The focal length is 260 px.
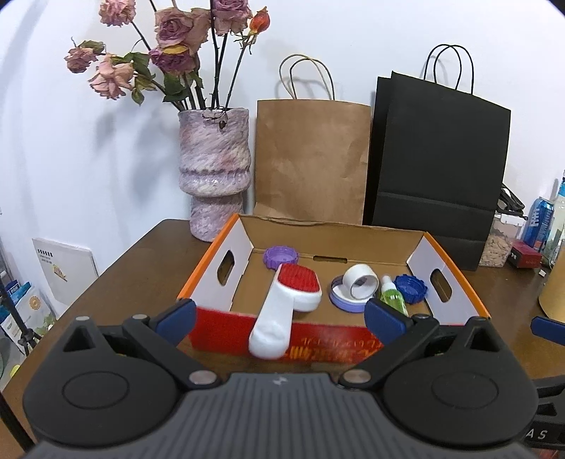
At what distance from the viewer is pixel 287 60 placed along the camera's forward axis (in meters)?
0.417

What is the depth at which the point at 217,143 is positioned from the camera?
388 mm

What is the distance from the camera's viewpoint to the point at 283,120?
17.03 inches

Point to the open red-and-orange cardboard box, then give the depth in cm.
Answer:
(318, 341), 22.6 cm

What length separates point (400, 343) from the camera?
0.244 feet

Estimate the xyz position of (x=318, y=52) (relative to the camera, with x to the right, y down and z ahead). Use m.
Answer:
(0.070, -0.343, 0.405)

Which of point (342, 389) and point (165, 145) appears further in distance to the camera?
point (165, 145)

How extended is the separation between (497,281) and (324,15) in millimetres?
616

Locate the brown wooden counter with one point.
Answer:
(141, 268)

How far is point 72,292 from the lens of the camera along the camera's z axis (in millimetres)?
791

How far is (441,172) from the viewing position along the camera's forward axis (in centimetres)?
37.0

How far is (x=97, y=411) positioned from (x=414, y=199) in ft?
1.488

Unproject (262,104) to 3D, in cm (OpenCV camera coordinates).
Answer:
(-3.5, -23.7, 43.6)

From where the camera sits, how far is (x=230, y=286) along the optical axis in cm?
33.5

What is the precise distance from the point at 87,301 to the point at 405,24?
2.397ft

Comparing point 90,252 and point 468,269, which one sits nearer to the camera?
point 468,269

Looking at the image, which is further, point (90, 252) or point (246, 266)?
point (90, 252)

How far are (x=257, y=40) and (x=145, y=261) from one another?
1.504ft

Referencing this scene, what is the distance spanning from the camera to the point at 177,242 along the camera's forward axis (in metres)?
0.470
